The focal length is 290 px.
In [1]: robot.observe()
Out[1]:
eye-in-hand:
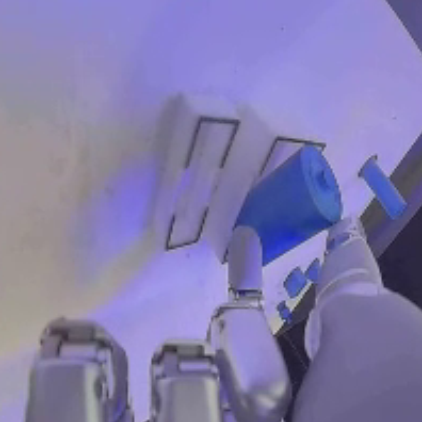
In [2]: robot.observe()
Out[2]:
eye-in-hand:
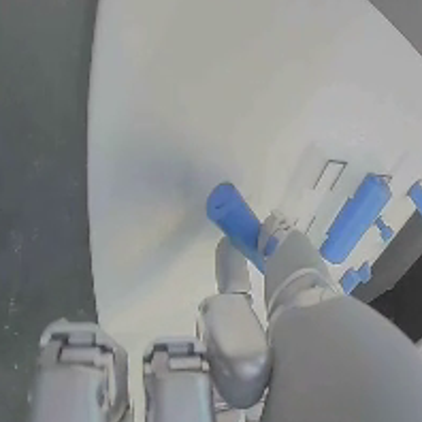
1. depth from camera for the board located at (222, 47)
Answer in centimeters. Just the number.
10.1
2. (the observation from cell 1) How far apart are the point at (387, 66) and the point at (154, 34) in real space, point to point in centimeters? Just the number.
14.0
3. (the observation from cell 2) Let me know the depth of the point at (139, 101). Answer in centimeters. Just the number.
10.0
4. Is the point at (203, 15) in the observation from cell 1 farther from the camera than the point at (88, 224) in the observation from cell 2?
no
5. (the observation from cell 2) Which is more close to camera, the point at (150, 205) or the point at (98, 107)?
point at (98, 107)
